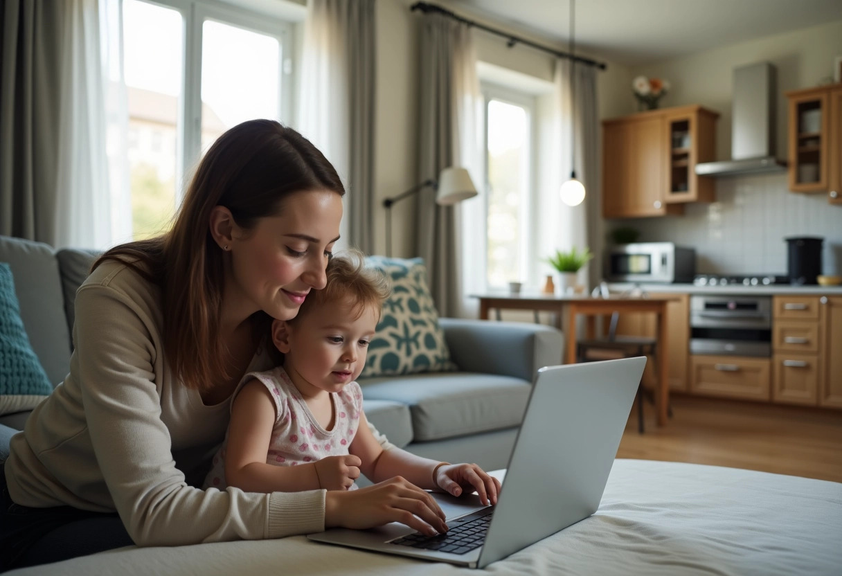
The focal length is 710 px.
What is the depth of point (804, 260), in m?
5.023
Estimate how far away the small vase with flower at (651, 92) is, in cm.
583.2
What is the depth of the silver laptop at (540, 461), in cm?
81.7
